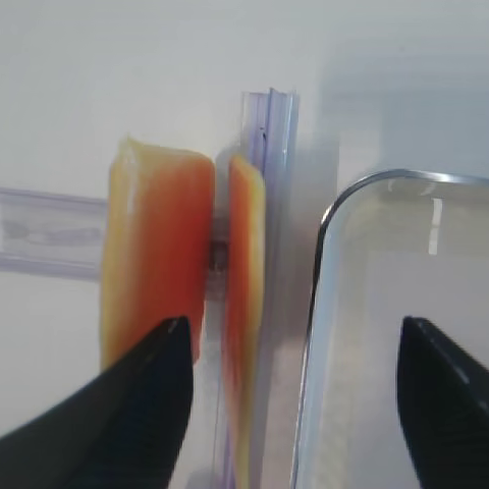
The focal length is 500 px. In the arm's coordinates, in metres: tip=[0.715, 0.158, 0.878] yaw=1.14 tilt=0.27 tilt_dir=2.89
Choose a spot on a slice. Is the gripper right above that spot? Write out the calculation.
Slice: at (155, 257)
Spot straight below the gripper: (302, 264)
Gap right in the image ≈ -0.036 m
Gap up in the image ≈ 0.018 m
Image right, in the arm's axes = (cos(yaw), sin(yaw)) = (cos(1.14), sin(1.14)) = (0.418, 0.909)
Image up, in the arm's axes = (-sin(yaw), cos(yaw)) = (-0.909, 0.418)
Move = gap right · image right + gap up · image up = -0.036 · (0.418, 0.909) + 0.018 · (-0.909, 0.418) = (-0.031, -0.025) m
Target = tip + move = (0.715, 0.158) + (-0.031, -0.025) = (0.684, 0.133) m
Distance to move = √((-0.031)² + (-0.025)²) = 0.040 m
Lined up (within 0.02 m)? 0.040 ≥ 0.02, so no
